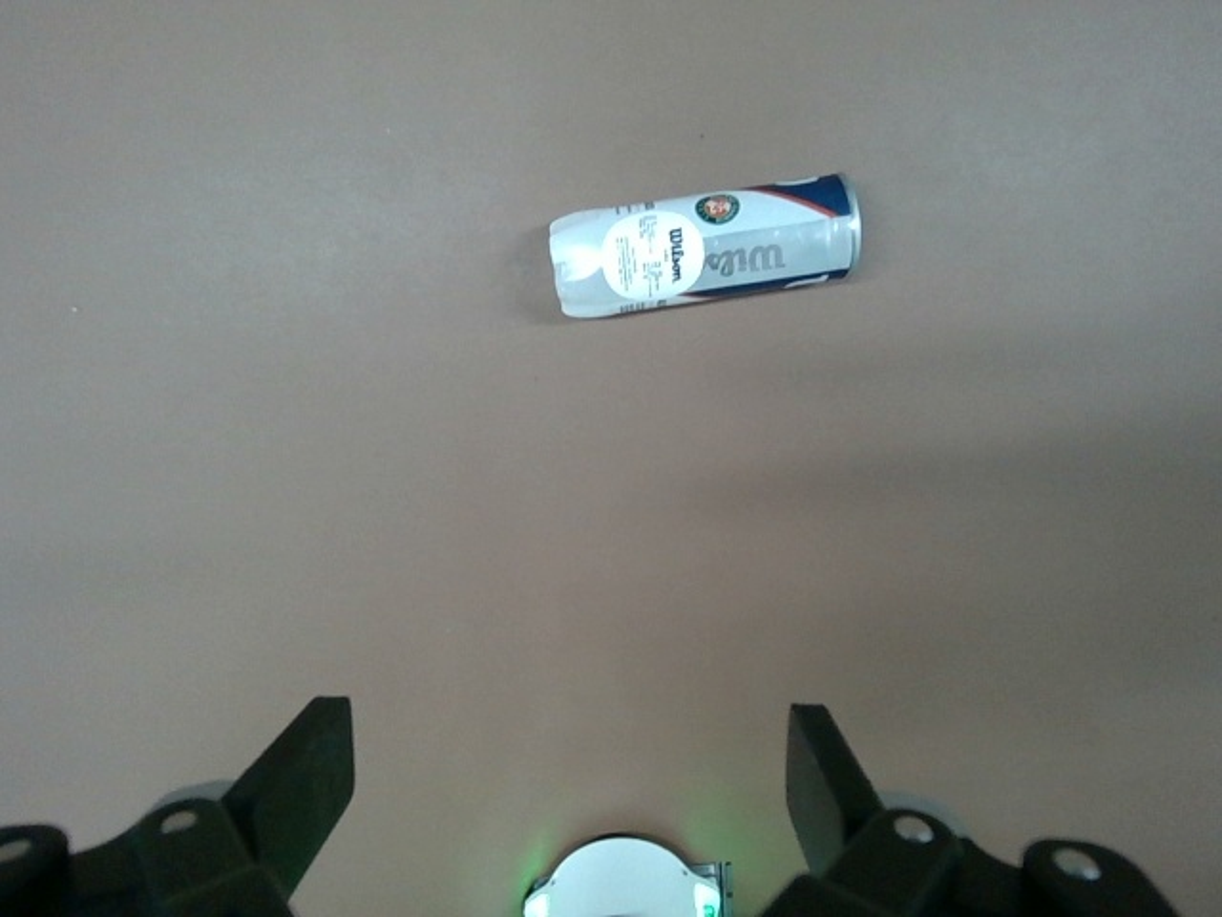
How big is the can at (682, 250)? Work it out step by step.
True size ~ 21.1 cm
Endpoints: (554, 269), (860, 224)
Size in pixels = sqrt((860 - 554)**2 + (269 - 224)**2) = 309 px
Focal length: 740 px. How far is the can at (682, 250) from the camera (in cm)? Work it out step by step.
Distance = focal length * true size / size in pixels = 740 * 21.1 / 309 = 50.5 cm
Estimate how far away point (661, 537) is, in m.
0.628
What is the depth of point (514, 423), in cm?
60.3
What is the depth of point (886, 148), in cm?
55.7
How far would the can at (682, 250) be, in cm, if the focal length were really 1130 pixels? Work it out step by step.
Distance = focal length * true size / size in pixels = 1130 * 21.1 / 309 = 77.2 cm
